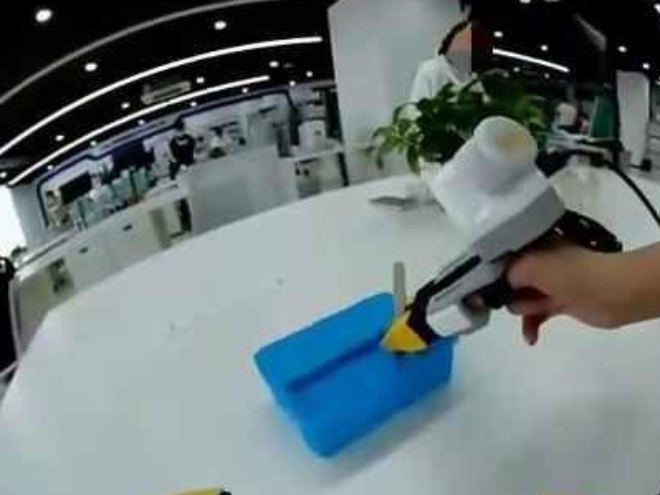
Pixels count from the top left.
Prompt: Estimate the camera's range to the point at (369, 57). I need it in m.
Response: I'd say 3.095m.

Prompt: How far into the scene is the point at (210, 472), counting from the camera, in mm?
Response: About 261mm from the camera.

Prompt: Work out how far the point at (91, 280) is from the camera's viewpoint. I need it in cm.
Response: Somewhere near 229.8cm.

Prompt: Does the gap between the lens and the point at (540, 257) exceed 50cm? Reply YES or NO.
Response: NO

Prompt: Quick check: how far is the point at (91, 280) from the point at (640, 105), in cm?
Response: roughly 723.1cm

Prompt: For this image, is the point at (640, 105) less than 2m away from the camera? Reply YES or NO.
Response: NO

